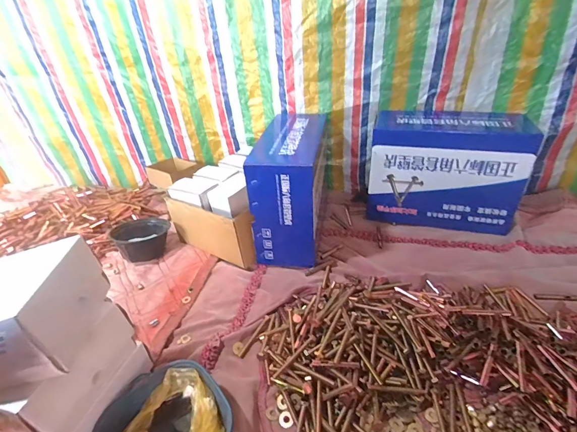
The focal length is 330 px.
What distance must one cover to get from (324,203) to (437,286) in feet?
1.501

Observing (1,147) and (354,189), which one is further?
(1,147)

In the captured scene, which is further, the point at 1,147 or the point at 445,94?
the point at 1,147

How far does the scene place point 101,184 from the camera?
56.66 inches

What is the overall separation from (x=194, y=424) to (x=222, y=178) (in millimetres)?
607

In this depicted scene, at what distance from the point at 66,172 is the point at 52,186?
0.107 metres

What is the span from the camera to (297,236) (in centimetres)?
83.3

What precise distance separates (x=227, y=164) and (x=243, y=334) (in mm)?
547

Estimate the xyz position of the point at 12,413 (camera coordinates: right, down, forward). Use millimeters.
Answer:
(-334, 239, 401)

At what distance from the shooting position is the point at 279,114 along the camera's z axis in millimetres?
1077

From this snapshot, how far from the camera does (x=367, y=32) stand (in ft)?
2.918

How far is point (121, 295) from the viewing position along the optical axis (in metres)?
0.834

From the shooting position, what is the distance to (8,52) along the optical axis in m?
1.161

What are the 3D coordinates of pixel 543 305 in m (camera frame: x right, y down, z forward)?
(0.564, 0.199, 0.731)

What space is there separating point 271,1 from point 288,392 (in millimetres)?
953

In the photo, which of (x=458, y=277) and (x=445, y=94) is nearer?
(x=458, y=277)

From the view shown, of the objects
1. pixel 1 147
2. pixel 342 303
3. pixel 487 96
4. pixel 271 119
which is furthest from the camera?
pixel 1 147

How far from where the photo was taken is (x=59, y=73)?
1180 millimetres

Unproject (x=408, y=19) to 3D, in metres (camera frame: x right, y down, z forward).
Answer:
(0.303, -0.495, 0.834)

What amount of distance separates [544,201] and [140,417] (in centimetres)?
116.6

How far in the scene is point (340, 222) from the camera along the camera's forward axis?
41.81 inches

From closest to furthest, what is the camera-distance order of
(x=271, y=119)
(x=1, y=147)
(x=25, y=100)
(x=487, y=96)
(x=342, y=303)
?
(x=342, y=303) → (x=487, y=96) → (x=271, y=119) → (x=25, y=100) → (x=1, y=147)

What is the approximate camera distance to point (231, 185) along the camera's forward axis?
3.030ft
